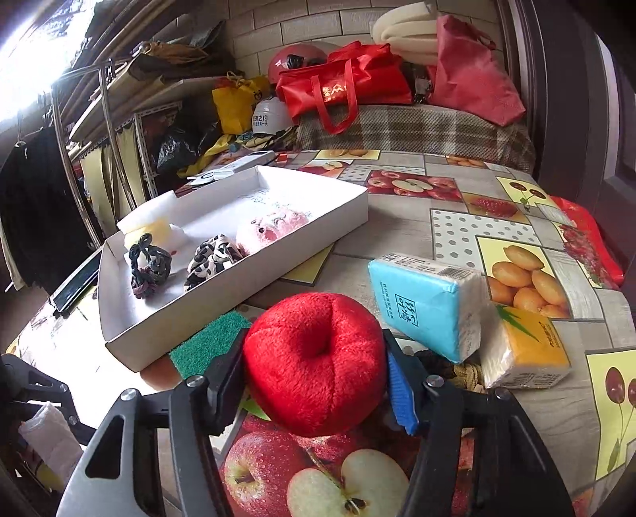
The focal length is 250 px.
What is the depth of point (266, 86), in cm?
83.0
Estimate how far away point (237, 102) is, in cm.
77.4
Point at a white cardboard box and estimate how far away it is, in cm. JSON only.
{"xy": [225, 290], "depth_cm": 18.3}
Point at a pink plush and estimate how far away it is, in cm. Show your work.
Position in the image: (272, 231)
Edge pixels: (238, 245), (299, 211)
Size in pixels = √((299 - 238)² + (245 - 211)²) = 70 px
Real size ≈ 6.6 cm
Distance from the camera = focal length · real size / size in pixels = 250 · 6.6 / 70 = 23.6 cm
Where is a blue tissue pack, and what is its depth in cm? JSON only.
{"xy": [421, 306], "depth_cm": 12.0}
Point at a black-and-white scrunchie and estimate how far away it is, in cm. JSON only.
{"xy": [213, 257], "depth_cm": 20.0}
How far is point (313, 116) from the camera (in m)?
0.66
